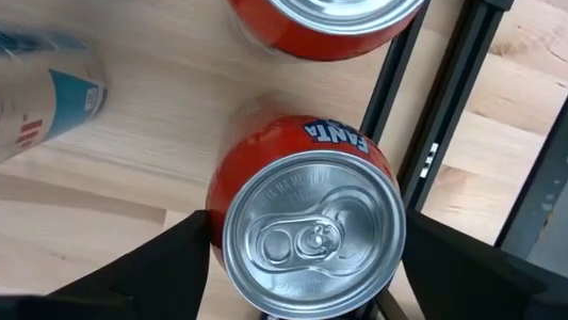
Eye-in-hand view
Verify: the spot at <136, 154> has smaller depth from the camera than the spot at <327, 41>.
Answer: Nope
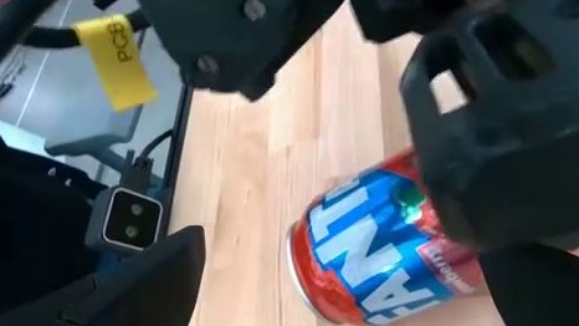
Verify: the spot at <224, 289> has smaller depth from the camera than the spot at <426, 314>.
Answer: Nope
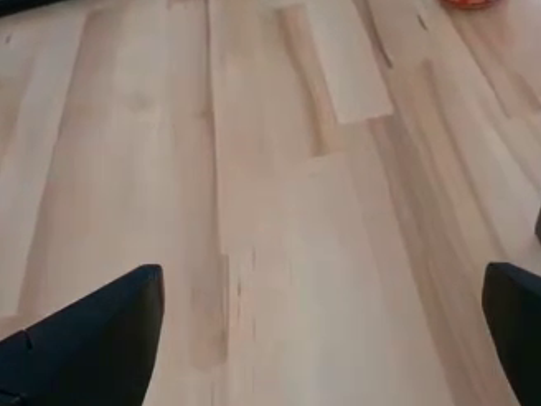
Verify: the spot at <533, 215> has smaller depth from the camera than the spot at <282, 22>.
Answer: Yep
